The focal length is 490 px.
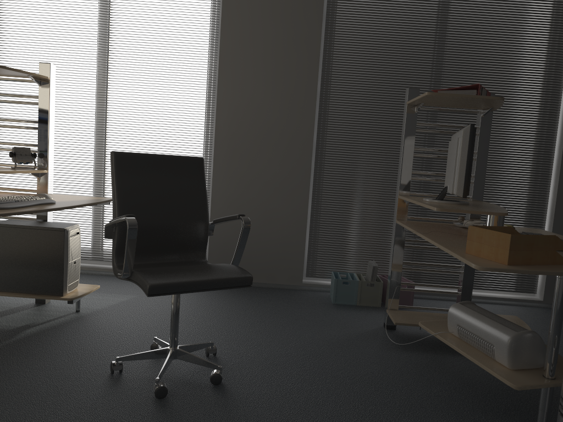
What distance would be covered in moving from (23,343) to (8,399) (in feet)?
2.02

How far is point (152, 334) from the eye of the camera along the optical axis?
2829mm

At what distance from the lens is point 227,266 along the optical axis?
2.28m

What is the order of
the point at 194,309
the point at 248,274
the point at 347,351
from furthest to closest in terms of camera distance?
the point at 194,309 → the point at 347,351 → the point at 248,274

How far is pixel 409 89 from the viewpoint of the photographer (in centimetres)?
305

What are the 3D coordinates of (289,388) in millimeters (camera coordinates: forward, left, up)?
(2284, -37, -833)

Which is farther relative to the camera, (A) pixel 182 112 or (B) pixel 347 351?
(A) pixel 182 112

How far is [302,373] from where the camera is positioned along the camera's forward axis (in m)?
2.46

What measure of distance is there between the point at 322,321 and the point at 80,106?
2.69 metres

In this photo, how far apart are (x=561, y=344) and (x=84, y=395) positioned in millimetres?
2862

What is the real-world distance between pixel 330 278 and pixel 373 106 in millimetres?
1473

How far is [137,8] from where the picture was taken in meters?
3.92

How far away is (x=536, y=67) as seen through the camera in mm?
3914

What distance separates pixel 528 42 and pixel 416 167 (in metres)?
1.32

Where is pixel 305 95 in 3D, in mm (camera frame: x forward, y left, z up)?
(3904, -191, 922)

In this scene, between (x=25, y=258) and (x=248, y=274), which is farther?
(x=25, y=258)

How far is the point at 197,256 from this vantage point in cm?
258

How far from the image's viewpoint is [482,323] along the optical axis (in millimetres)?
2126

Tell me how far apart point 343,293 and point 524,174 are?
1.81 meters

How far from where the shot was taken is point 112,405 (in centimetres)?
202

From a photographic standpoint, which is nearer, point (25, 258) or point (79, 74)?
point (25, 258)

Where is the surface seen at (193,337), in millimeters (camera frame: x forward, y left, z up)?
(2841, 514, -735)

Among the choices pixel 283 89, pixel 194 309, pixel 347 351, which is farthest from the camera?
pixel 283 89
